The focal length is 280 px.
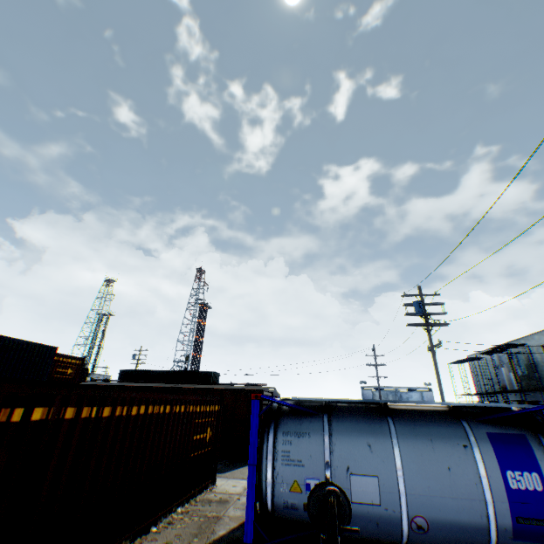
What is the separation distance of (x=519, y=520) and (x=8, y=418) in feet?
29.6

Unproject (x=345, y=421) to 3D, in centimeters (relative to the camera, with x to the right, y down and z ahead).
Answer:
(179, 365, 684)

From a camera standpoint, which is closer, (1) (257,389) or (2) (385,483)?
(2) (385,483)

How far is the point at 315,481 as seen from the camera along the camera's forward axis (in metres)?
6.25

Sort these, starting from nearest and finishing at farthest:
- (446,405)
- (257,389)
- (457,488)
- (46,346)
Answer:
(457,488) < (446,405) < (257,389) < (46,346)

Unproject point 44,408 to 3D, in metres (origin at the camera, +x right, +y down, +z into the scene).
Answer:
(-3.50, 2.11, 4.33)

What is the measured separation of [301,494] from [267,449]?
114cm

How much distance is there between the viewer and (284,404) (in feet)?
23.4

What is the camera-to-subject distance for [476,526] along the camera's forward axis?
5.62m

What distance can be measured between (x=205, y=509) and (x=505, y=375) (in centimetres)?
3303

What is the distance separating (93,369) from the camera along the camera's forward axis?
77446 millimetres

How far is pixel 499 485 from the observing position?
18.7ft

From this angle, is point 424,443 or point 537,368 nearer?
point 424,443

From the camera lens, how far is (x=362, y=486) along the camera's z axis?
6.07 m

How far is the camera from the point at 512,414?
6.30m

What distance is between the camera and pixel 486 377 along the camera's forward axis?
36517 mm

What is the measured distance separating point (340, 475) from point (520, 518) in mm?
3441

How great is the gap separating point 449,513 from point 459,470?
83 centimetres

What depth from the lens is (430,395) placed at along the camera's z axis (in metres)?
47.6

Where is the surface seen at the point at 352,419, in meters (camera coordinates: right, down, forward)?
(1.96, 3.61, 6.86)

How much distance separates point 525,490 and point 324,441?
3.96 meters

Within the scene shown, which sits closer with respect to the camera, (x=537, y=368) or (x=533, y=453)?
(x=533, y=453)

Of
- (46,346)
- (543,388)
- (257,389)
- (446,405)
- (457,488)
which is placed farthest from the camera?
(543,388)
